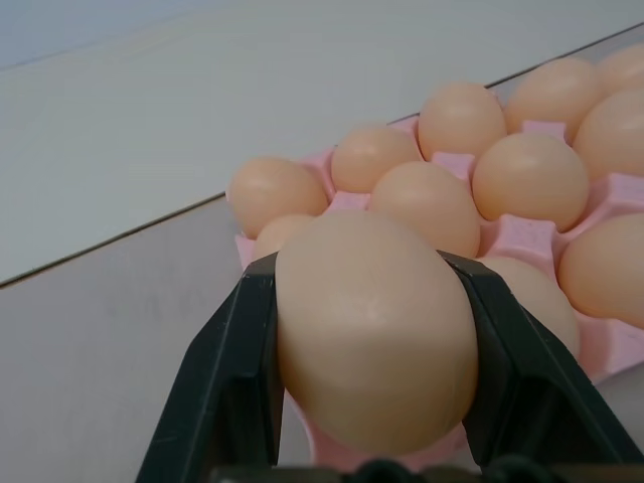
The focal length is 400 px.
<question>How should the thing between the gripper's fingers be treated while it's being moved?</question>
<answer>Hold it with a light, steady grip and set it down slowly so the shell doesn't crack.</answer>
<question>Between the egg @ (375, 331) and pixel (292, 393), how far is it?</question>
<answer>About 22 millimetres apart.</answer>
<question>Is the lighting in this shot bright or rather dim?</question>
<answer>Rather dim and soft</answer>
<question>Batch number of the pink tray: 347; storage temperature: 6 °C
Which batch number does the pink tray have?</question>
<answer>347</answer>
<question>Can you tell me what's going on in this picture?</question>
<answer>A dark two-fingered gripper is holding an egg above a pink tray filled with more eggs on a pale surface.</answer>
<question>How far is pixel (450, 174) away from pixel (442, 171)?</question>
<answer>I'd say 3 millimetres.</answer>
